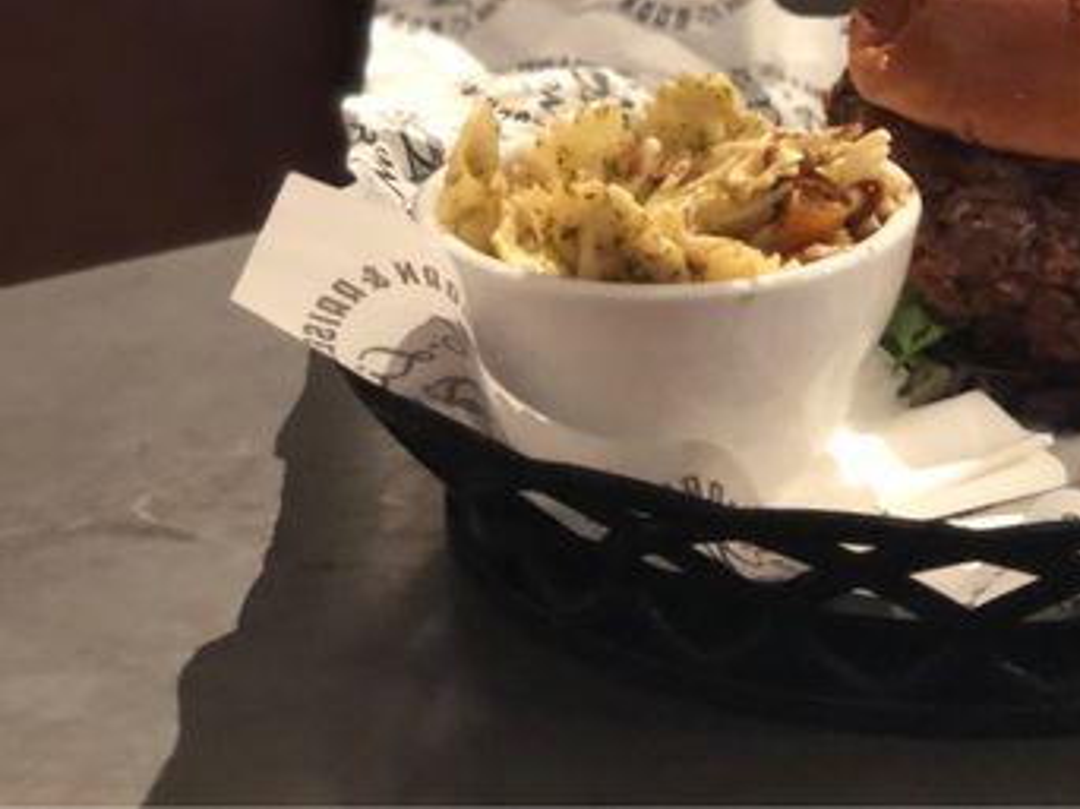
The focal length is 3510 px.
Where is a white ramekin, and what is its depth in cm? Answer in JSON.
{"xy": [690, 358], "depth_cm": 65.0}
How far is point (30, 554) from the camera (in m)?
0.693
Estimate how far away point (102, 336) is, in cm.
79.2
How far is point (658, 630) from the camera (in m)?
0.645
